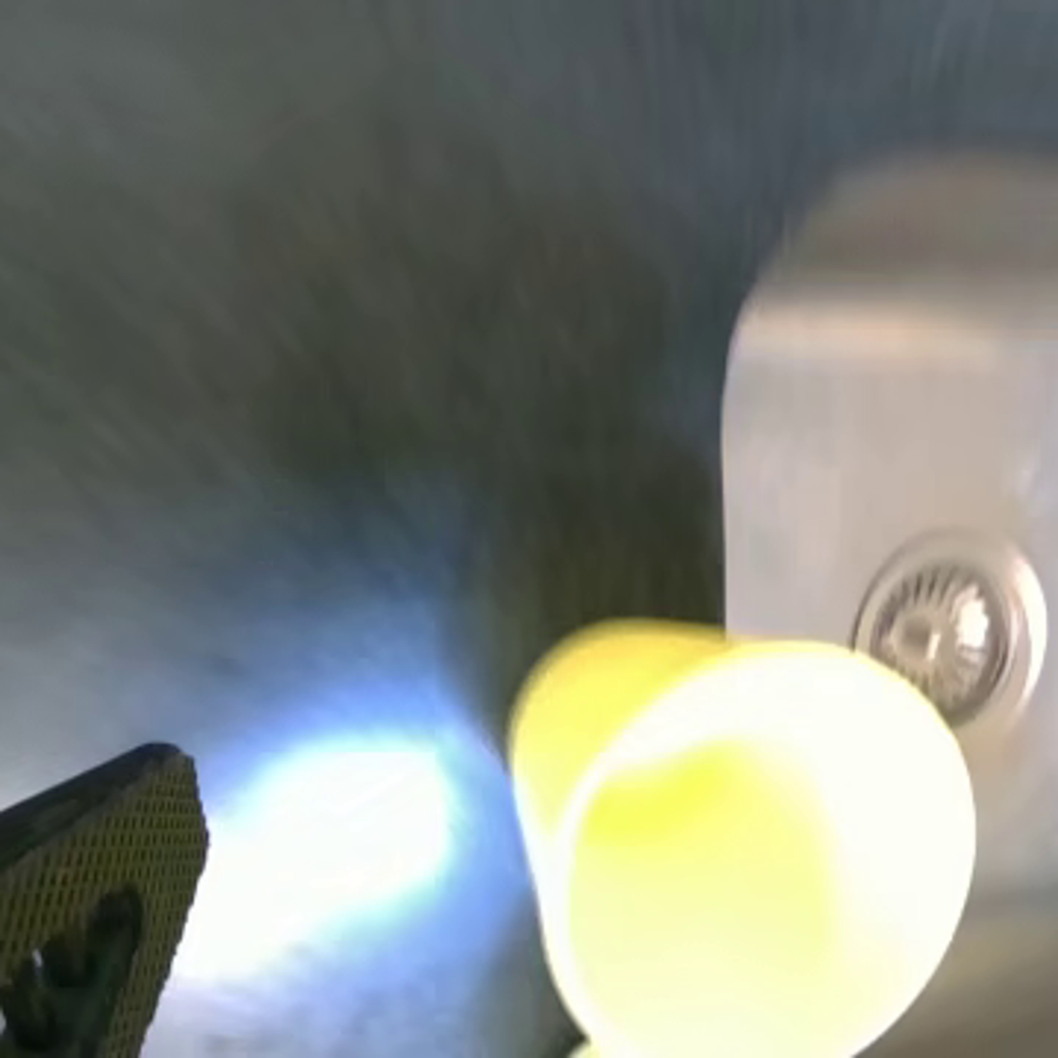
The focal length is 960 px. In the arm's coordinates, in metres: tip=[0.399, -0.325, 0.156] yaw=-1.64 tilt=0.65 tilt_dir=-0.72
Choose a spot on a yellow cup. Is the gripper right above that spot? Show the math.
Yellow cup: pixel (742, 856)
Going straight down, the gripper lands at: (401, 701)
Offset right in the picture ≈ 0.067 m
Offset up in the picture ≈ -0.031 m
Picture right, in the arm's axes = (cos(yaw), sin(yaw)) = (cos(-1.64), sin(-1.64)) = (-0.069, -0.998)
Picture up, in the arm's axes = (-sin(yaw), cos(yaw)) = (0.998, -0.069)
Move = offset right × picture right + offset up × picture up = 0.067 × (-0.069, -0.998) + (-0.031) × (0.998, -0.069) = (-0.036, -0.065) m
New position = tip + move = (0.399, -0.325) + (-0.036, -0.065) = (0.363, -0.390) m
Length of the move = √((-0.036)² + (-0.065)²) = 0.074 m
Lined up (within 0.02 m)? 0.074 ≥ 0.02, so no
